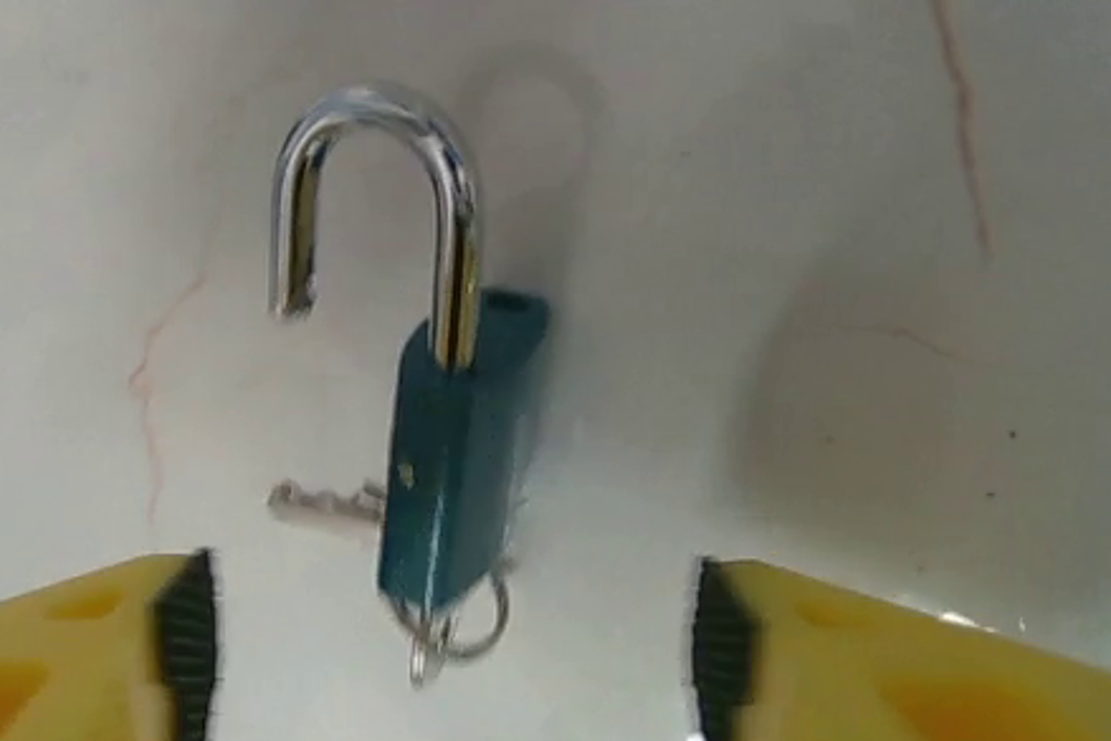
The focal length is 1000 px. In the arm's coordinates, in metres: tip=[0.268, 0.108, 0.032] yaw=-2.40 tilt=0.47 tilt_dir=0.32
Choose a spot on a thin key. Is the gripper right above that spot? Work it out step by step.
Thin key: pixel (317, 504)
Where the gripper would land: (500, 550)
Offset right in the picture ≈ -0.029 m
Offset up in the picture ≈ -0.008 m, ignoring height (the point only appears above the landing spot because of the viewpoint)
Picture right, in the arm's axes = (cos(yaw), sin(yaw)) = (cos(-2.40), sin(-2.40)) = (-0.737, -0.675)
Picture up, in the arm's axes = (-sin(yaw), cos(yaw)) = (0.675, -0.737)
Move = offset right · picture right + offset up · picture up = -0.029 · (-0.737, -0.675) + (-0.008) · (0.675, -0.737) = (0.016, 0.025) m
Goal = tip + move = (0.268, 0.108) + (0.016, 0.025) = (0.284, 0.133) m
Distance to move = √(0.016² + 0.025²) = 0.030 m
Lined up (within 0.02 m)? 0.030 ≥ 0.02, so no
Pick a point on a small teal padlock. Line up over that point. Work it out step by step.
Small teal padlock: pixel (456, 456)
Where the gripper would land: (500, 550)
Offset right in the picture ≈ -0.003 m
Offset up in the picture ≈ 0.012 m
Picture right, in the arm's axes = (cos(yaw), sin(yaw)) = (cos(-2.40), sin(-2.40)) = (-0.737, -0.675)
Picture up, in the arm's axes = (-sin(yaw), cos(yaw)) = (0.675, -0.737)
Move = offset right · picture right + offset up · picture up = -0.003 · (-0.737, -0.675) + 0.012 · (0.675, -0.737) = (0.010, -0.007) m
Goal = tip + move = (0.268, 0.108) + (0.010, -0.007) = (0.278, 0.101) m
Distance to move = √(0.010² + (-0.007)²) = 0.012 m
Lined up before moving (within 0.02 m)? 0.012 < 0.02, so yes
